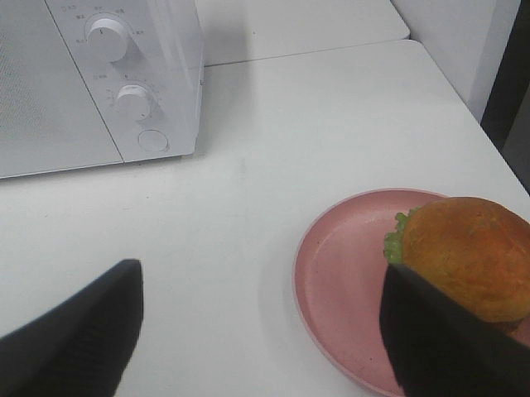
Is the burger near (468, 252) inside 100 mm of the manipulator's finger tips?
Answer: No.
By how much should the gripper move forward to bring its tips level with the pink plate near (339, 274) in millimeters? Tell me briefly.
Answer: 230 mm or so.
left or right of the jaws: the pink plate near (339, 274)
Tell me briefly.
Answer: Right for the pink plate near (339, 274).
